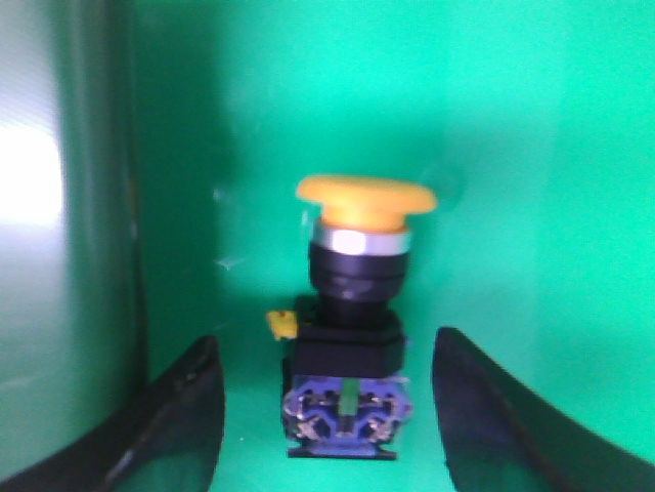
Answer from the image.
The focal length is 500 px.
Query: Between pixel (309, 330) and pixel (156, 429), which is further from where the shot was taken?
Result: pixel (309, 330)
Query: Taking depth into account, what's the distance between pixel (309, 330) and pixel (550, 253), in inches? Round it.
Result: 3 inches
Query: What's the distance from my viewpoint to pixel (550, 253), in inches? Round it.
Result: 6 inches
